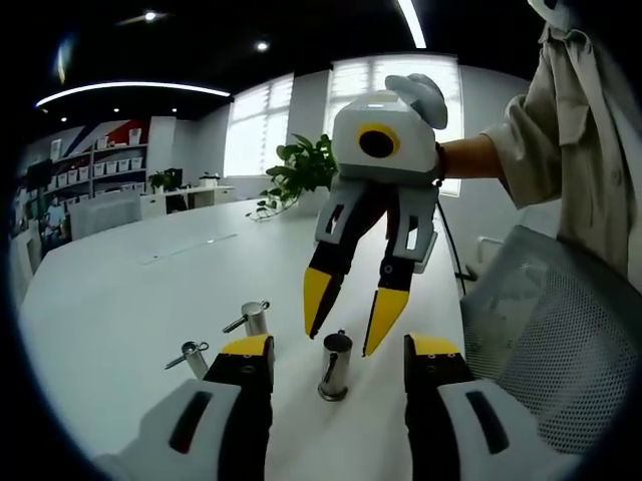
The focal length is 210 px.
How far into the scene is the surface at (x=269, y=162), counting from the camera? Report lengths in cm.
313.5 centimetres
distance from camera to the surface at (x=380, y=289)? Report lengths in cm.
13.4 centimetres
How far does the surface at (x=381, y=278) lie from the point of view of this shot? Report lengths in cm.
13.8 centimetres
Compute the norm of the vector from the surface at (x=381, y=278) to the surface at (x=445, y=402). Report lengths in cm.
9.5 centimetres
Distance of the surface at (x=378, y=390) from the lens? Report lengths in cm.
15.5 centimetres
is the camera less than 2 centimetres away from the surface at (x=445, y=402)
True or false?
false
